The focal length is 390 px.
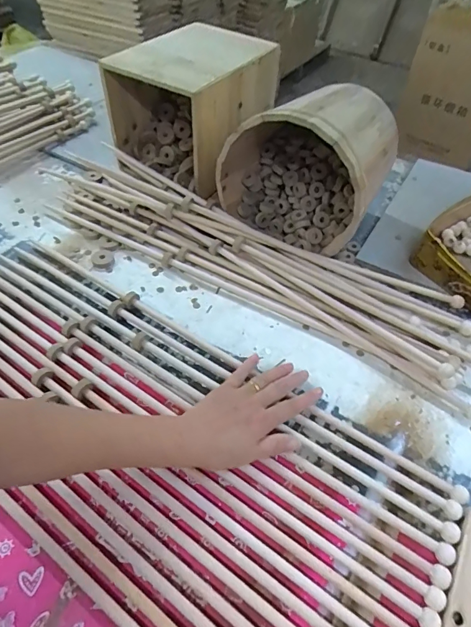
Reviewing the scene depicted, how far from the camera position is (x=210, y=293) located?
0.60 metres

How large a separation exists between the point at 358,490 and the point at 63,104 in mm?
976

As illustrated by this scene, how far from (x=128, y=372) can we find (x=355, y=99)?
504 millimetres

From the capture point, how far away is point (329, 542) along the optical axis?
391 millimetres

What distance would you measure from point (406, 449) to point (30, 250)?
2.086 ft

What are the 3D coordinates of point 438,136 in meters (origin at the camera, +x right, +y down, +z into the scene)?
(0.958, -0.835, 1.836)

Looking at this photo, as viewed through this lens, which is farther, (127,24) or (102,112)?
(127,24)

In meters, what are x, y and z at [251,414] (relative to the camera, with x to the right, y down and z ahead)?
(0.017, 0.112, 0.429)

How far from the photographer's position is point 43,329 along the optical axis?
0.53 metres

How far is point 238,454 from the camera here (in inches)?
16.21

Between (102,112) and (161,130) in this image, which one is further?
(102,112)

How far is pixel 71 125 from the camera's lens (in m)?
0.87

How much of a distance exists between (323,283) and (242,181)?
0.720 feet

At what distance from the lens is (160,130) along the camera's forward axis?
78.2cm

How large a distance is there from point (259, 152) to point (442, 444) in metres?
0.51

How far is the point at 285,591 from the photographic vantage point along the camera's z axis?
1.196 feet

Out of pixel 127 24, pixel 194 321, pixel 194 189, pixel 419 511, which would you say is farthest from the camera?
pixel 127 24

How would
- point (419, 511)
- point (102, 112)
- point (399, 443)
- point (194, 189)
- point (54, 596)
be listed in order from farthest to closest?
point (102, 112), point (194, 189), point (399, 443), point (419, 511), point (54, 596)

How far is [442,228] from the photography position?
65.7 centimetres

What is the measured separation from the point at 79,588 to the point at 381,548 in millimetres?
292

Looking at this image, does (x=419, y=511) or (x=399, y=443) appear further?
(x=399, y=443)

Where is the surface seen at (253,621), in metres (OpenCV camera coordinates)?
(0.016, 0.276, 0.349)

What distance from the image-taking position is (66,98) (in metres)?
0.93
